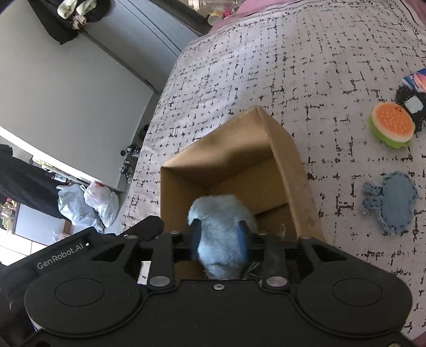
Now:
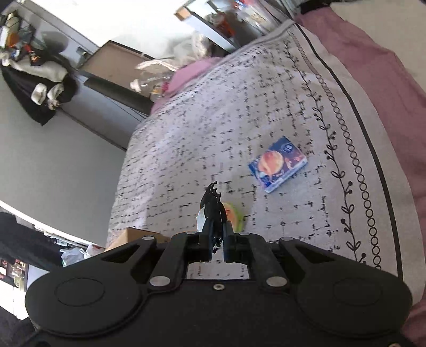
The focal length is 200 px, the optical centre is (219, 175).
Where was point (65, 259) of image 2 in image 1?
[61, 196]
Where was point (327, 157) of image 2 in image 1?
out of view
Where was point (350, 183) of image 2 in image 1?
out of view
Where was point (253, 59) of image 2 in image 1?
[358, 4]
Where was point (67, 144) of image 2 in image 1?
[85, 67]
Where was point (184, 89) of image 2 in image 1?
[266, 10]
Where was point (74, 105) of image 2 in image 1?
[101, 27]
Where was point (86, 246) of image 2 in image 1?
[88, 183]
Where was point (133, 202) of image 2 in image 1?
[194, 111]
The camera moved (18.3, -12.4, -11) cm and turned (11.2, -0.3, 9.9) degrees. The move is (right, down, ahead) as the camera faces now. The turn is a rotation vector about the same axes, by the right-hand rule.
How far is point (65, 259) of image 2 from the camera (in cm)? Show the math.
In image 1: (61, 196)
Lens distortion: too large to triangulate
Depth by eye: about 114.3 cm
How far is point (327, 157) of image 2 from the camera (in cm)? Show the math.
In image 1: out of view, so can't triangulate
Depth by eye: about 23.3 cm
